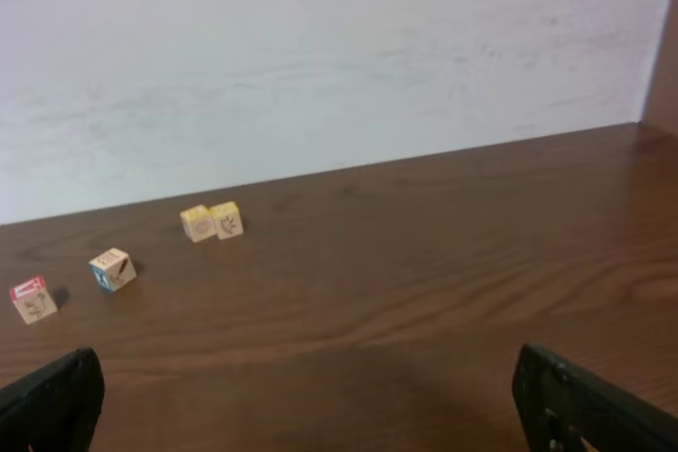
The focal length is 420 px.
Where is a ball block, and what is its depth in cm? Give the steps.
Position in the image: (34, 301)
Opposite edges: (25, 283), (42, 319)
Span in pixels = sqrt((42 - 25)^2 + (319 - 283)^2) = 40 px
True span ≈ 3.8 cm
Distance from the camera = focal length * true span / span in pixels = 420 * 3.8 / 40 = 39.9 cm
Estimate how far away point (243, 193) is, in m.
0.587
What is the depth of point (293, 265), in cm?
42.3
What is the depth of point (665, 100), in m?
0.562
